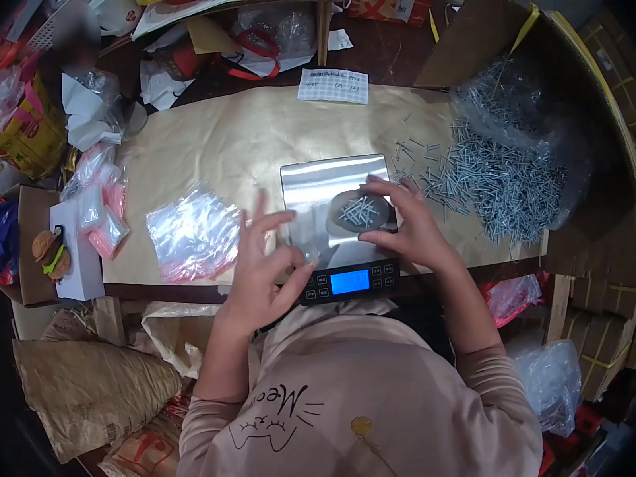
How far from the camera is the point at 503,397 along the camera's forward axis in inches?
6.63

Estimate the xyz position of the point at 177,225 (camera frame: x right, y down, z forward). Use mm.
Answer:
(-239, -23, 368)

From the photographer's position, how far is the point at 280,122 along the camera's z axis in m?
0.385

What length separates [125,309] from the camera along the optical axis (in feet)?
1.775

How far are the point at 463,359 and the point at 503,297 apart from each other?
0.455 meters

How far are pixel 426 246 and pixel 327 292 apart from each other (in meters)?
0.172

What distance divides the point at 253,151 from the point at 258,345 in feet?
1.183

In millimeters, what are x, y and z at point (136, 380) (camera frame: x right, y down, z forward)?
(-486, 386, 436)

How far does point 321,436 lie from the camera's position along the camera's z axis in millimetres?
163

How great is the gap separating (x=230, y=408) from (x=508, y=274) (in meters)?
0.577

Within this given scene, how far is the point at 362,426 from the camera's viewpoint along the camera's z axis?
17.1cm

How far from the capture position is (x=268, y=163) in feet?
1.271

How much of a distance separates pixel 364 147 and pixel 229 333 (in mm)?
347

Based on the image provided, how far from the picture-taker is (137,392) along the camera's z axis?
41.6 cm

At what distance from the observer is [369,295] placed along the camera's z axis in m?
0.391

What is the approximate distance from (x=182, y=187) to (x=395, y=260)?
1.254 ft

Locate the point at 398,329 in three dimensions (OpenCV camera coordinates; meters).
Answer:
(0.122, 0.137, 0.337)

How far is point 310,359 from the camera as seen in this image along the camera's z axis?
0.250 meters
